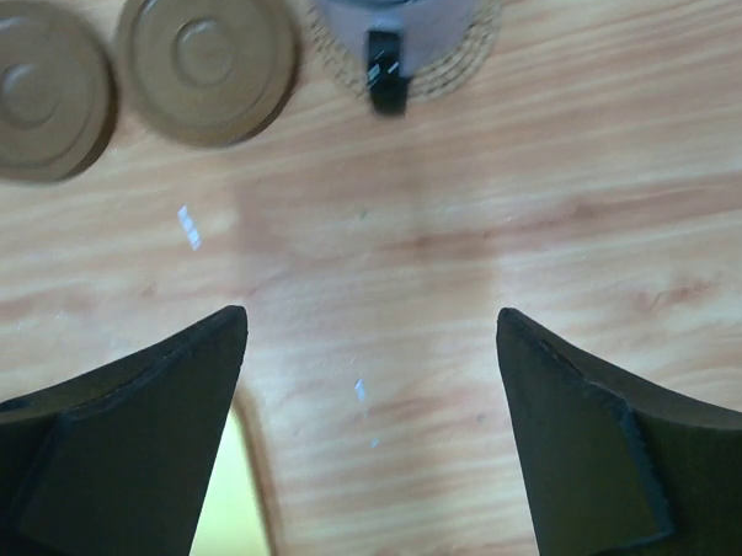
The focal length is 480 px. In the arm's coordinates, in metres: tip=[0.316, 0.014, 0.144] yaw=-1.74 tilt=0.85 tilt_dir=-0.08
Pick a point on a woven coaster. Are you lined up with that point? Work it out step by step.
Woven coaster: at (455, 69)
Where the gripper would land if lowered straight down: (402, 287)
Offset right in the picture: about 0.030 m
Offset up in the picture: about 0.123 m
Picture right, in the arm's axes = (cos(yaw), sin(yaw)) = (cos(-1.74), sin(-1.74)) = (-0.168, -0.986)
Picture up, in the arm's axes = (-sin(yaw), cos(yaw)) = (0.986, -0.168)
Move = offset right * picture right + offset up * picture up = 0.030 * (-0.168, -0.986) + 0.123 * (0.986, -0.168) = (0.116, -0.050) m
Target = tip + move = (0.316, 0.014) + (0.116, -0.050) = (0.432, -0.036) m
Length of the move = sqrt(0.116^2 + (-0.050)^2) = 0.126 m
Lined up (within 0.02 m)? 0.126 >= 0.02, so no
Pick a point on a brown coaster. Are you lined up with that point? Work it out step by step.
Brown coaster: at (206, 33)
Where the gripper would land if lowered straight down: (402, 287)
Offset right in the picture: about -0.113 m
Offset up in the picture: about 0.147 m
Picture right, in the arm's axes = (cos(yaw), sin(yaw)) = (cos(-1.74), sin(-1.74)) = (-0.168, -0.986)
Picture up, in the arm's axes = (-sin(yaw), cos(yaw)) = (0.986, -0.168)
Move = offset right * picture right + offset up * picture up = -0.113 * (-0.168, -0.986) + 0.147 * (0.986, -0.168) = (0.164, 0.087) m
Target = tip + move = (0.316, 0.014) + (0.164, 0.087) = (0.480, 0.101) m
Length of the move = sqrt(0.164^2 + 0.087^2) = 0.186 m
Lined up (within 0.02 m)? 0.186 >= 0.02, so no
